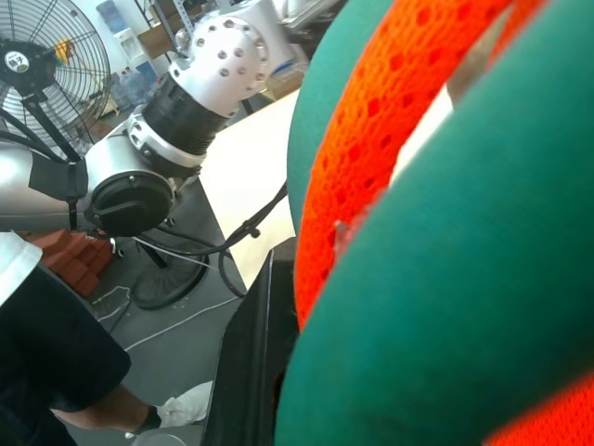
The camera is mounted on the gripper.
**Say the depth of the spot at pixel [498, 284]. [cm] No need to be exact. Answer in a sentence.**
The range from the camera to the spot at pixel [498, 284] is 4 cm.

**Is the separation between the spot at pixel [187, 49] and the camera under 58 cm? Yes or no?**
Yes.

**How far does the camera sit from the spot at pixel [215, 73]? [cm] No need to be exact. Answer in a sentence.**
The camera is separated from the spot at pixel [215, 73] by 25 cm.

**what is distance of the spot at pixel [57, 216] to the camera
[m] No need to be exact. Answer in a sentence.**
The distance from the camera to the spot at pixel [57, 216] is 0.28 m.

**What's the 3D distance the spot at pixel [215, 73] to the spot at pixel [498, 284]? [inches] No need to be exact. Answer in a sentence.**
The actual distance between the spot at pixel [215, 73] and the spot at pixel [498, 284] is close to 10 in.

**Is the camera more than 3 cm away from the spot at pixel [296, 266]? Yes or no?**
Yes.

